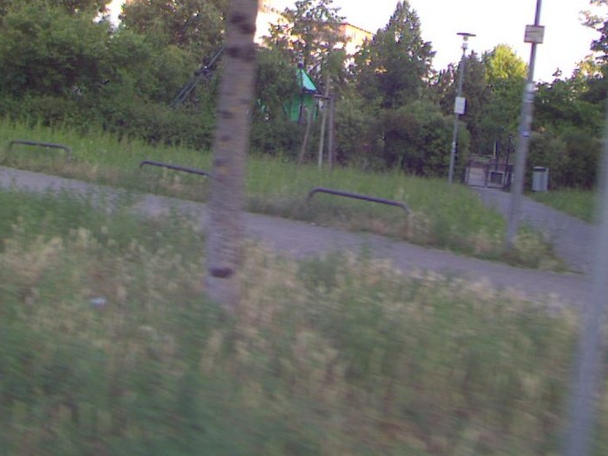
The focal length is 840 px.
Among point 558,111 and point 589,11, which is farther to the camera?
point 589,11

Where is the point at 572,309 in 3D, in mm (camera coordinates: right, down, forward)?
(2177, 626, 6905)

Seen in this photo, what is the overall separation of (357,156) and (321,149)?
4.83 ft

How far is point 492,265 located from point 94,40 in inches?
680

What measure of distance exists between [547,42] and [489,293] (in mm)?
3706

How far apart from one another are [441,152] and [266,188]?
13.5 metres

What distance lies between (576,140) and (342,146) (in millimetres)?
10593

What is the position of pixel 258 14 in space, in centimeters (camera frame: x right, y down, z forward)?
(-27, -119, 481)

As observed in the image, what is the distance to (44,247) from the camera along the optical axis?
626 centimetres

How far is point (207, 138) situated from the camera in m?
22.7

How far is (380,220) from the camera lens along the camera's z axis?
11045 millimetres

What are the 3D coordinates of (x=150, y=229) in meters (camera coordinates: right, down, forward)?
(-1.53, 0.00, 8.44)

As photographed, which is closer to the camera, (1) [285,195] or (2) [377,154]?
(1) [285,195]

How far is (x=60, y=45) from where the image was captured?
74.5 feet

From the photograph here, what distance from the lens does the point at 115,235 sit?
7212mm

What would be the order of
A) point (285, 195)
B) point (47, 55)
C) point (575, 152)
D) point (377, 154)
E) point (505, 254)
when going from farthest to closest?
point (575, 152) → point (377, 154) → point (47, 55) → point (285, 195) → point (505, 254)

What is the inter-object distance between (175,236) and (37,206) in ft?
5.76

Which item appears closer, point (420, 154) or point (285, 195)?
point (285, 195)

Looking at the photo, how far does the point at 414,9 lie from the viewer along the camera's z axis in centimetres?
6560

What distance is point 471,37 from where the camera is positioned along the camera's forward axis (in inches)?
901

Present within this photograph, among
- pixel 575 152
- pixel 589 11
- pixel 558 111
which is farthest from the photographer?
pixel 589 11

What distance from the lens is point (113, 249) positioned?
6.70 m

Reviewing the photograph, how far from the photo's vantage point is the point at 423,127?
991 inches
